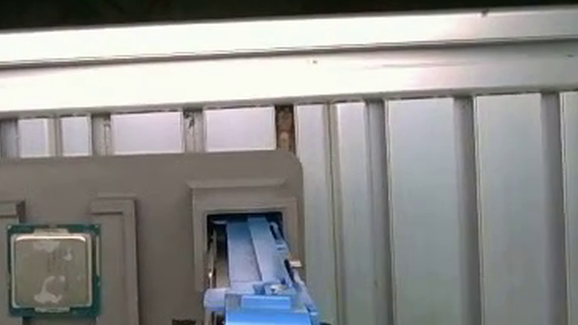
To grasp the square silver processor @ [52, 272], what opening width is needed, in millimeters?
About 37 mm.
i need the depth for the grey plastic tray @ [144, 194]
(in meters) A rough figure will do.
About 0.26 m.
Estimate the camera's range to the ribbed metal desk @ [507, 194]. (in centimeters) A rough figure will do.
About 28 cm.
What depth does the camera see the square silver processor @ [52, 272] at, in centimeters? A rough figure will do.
About 25 cm.
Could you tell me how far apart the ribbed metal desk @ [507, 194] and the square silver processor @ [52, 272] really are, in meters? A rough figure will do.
About 0.20 m.
